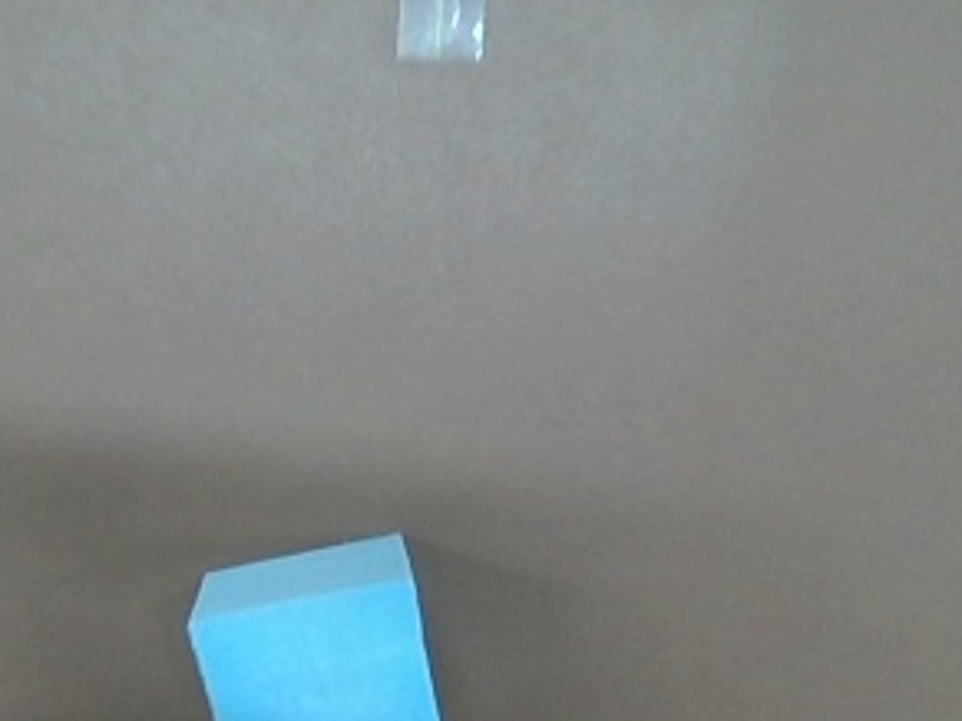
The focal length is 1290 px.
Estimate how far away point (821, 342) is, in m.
0.381
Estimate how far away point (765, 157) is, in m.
0.369
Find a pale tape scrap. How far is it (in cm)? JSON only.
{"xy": [444, 1], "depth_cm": 35.8}
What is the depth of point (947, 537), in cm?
39.6
